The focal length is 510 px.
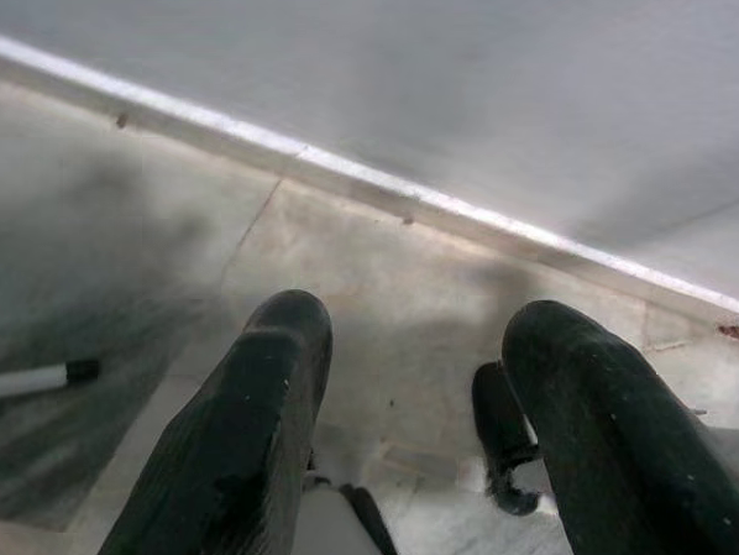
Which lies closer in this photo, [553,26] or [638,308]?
[553,26]

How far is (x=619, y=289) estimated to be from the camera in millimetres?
709

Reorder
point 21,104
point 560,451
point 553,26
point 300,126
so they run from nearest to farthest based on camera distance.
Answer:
1. point 560,451
2. point 553,26
3. point 300,126
4. point 21,104

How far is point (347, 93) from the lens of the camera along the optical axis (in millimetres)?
445

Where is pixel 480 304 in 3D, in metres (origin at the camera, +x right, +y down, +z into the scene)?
(0.155, 0.039, 0.691)

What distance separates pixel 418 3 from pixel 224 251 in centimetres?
43.2

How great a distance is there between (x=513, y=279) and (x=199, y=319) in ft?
1.404

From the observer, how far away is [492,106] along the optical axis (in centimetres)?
39.5

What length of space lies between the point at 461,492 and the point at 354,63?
0.540 meters

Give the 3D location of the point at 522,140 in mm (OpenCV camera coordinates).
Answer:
(134, -119, 430)

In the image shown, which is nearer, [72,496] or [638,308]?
[72,496]

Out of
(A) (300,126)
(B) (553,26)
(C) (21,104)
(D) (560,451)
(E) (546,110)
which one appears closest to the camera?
(D) (560,451)

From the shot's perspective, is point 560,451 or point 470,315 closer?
point 560,451

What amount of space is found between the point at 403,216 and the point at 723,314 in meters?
0.471

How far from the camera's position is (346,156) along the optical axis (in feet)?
1.911

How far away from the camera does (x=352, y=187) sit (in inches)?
25.02

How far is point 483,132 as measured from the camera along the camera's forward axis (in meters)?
0.438

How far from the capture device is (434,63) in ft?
1.196

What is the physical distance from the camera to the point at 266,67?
44.6cm

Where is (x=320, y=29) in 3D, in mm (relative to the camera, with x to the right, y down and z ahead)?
(-36, -184, 368)

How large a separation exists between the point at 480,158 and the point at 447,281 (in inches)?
9.28

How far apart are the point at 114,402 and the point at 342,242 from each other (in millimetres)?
345

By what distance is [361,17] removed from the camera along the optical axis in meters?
0.342
